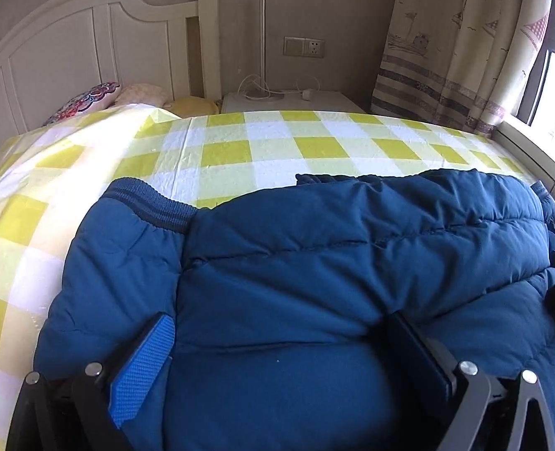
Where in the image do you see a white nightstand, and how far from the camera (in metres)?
(286, 99), 0.909 metres

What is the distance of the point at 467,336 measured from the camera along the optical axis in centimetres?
9.2

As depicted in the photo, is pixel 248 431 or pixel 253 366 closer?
pixel 248 431

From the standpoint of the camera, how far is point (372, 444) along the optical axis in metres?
0.070

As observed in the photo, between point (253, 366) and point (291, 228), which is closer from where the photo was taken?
point (253, 366)

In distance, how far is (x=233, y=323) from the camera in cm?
11.6

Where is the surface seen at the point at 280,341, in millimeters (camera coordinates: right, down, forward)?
(1, 53, 110)

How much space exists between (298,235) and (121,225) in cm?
11.0

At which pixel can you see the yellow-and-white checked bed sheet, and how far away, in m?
(239,144), 0.320 m

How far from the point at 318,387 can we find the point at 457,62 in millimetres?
877

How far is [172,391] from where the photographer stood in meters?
0.090

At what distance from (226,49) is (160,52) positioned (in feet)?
0.893

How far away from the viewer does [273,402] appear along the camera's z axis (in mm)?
87

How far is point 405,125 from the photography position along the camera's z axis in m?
0.416

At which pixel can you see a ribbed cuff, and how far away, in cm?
(143,203), 15.9 cm

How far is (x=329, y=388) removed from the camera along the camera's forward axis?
9.1 cm

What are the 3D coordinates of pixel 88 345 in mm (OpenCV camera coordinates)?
(-89, 54, 87)

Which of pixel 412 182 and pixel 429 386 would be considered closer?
pixel 429 386

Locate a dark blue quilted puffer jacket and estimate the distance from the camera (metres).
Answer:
[323, 261], 0.130 metres

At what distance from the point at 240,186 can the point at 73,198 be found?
0.617 feet

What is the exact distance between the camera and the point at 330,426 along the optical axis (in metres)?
0.078
